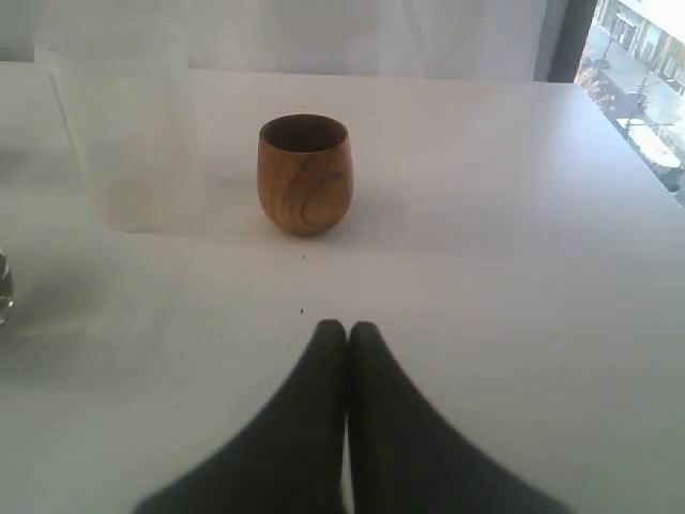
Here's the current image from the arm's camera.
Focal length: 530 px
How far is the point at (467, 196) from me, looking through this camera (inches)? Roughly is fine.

19

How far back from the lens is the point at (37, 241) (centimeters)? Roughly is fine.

42

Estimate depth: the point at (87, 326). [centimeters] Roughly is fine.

35

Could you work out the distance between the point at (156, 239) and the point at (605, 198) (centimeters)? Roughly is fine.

40

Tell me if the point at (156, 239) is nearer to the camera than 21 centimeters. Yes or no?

no

